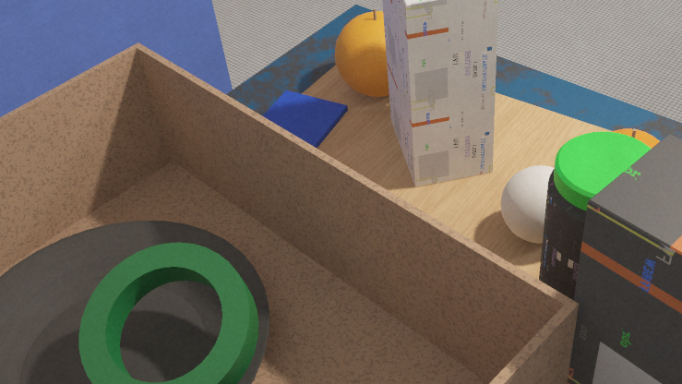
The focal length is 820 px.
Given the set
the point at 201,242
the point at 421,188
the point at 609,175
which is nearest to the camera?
the point at 609,175

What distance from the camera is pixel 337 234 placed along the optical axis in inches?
22.28

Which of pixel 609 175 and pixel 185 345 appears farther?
pixel 185 345

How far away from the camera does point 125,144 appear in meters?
0.68

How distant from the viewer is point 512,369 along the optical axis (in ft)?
1.30

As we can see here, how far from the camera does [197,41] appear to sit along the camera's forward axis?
1.11 m

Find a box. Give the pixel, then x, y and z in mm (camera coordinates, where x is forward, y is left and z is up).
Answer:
(440, 59), at (585, -71, 95)

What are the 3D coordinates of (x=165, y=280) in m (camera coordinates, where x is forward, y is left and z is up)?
(0.556, 0.118, -0.059)

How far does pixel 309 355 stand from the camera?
0.56m

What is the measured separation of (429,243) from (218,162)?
0.748ft

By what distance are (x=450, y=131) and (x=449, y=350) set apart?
0.18 metres

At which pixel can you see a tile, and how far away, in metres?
(305, 116), 0.738 metres

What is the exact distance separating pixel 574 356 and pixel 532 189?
0.499 feet

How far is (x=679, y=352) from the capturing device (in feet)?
1.25

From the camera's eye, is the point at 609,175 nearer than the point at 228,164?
Yes

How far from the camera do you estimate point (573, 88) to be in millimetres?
744

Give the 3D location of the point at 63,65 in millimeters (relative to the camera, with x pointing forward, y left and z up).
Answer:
(962, 323, 148)

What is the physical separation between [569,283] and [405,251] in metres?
0.10

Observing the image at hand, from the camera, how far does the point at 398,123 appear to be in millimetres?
690
